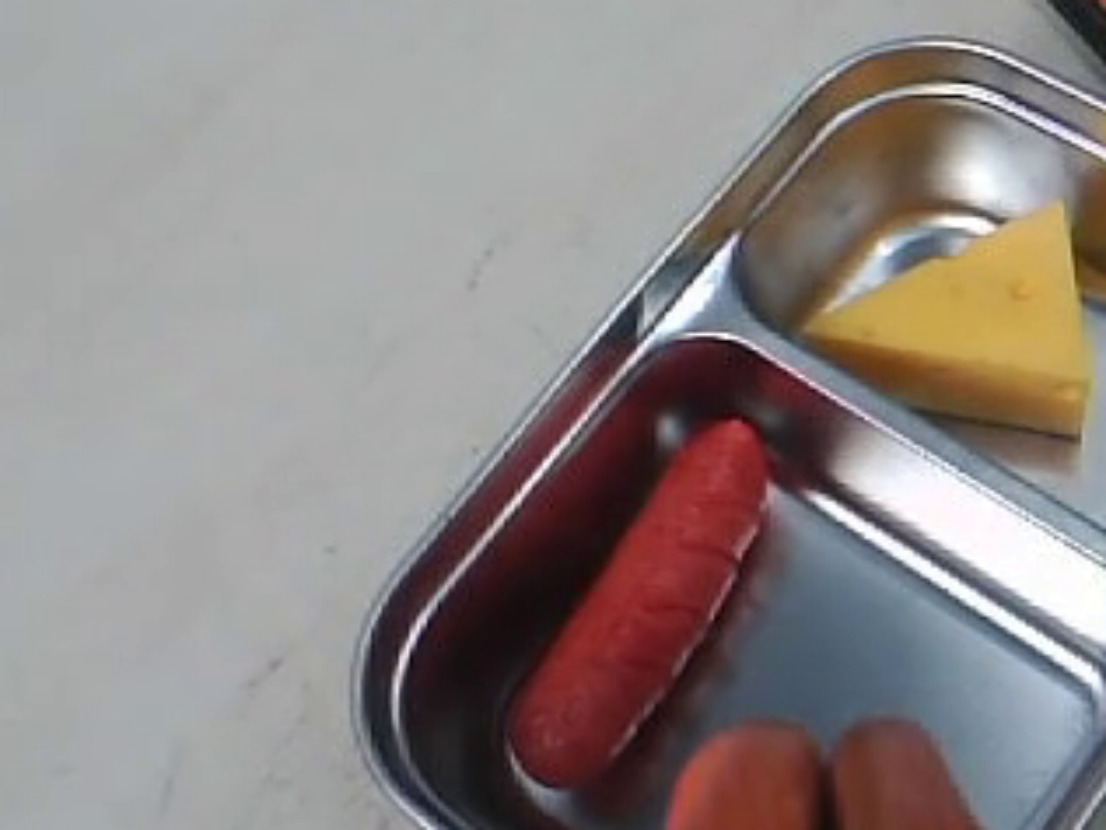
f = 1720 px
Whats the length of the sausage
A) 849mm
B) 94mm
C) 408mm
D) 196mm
B
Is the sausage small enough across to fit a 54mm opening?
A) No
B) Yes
B
